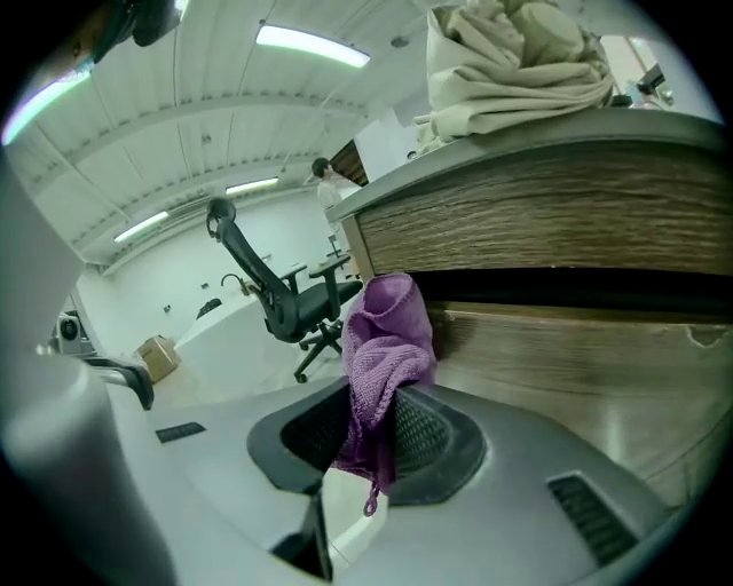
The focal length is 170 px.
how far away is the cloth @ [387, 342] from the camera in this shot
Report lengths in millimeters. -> 109
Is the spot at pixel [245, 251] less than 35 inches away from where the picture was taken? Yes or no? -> yes
